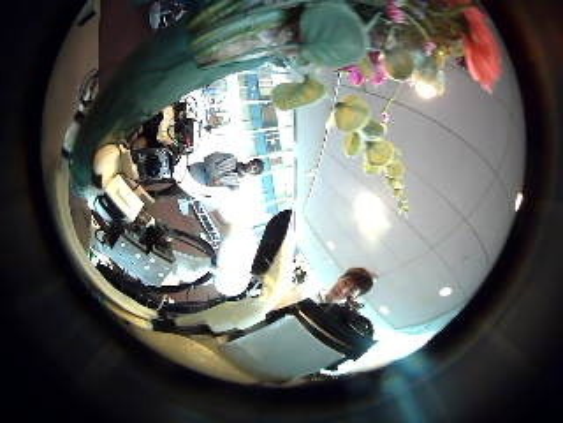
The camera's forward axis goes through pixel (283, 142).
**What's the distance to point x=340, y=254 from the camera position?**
2.21 m.

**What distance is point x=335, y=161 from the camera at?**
2.16 m.

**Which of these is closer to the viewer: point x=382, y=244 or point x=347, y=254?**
Point x=382, y=244.

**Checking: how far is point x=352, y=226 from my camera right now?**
1.91 m.

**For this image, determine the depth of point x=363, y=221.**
1.70 m.

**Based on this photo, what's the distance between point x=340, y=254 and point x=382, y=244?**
1.29 m.

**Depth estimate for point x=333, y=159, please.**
2.18 m.

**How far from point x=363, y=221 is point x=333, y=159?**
1.14 m.

